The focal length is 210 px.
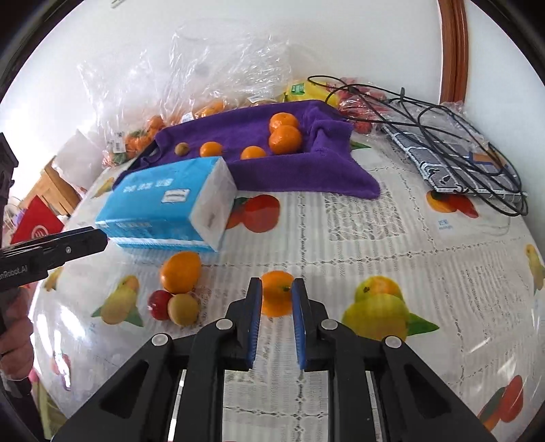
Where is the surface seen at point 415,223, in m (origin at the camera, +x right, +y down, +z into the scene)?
(0.136, -0.008, 0.174)

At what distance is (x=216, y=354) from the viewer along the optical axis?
0.064 meters

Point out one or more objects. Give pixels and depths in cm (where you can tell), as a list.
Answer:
- patterned pouch (440, 175): 18.4 cm
- yellow fruit (182, 309): 14.2 cm
- red bag (38, 224)
- red fruit (158, 304): 14.5 cm

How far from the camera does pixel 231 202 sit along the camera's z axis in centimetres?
22.7

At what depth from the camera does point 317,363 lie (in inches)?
2.55

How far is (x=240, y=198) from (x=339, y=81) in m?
0.366

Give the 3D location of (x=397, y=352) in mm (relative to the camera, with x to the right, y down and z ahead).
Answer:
(45, 45, 59)

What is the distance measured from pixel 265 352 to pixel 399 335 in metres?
0.097

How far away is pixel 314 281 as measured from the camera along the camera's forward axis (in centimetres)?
16.2

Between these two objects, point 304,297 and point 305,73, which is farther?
point 305,73

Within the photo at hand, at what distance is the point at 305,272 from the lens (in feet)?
0.549

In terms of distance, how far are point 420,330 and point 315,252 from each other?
4.36 inches

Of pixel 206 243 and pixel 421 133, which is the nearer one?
pixel 206 243

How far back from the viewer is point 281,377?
0.114 metres

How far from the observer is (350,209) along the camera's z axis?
0.654 ft

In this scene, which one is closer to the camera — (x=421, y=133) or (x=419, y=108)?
(x=421, y=133)

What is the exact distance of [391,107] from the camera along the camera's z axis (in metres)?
0.272

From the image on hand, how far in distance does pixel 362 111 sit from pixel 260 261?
0.946 ft
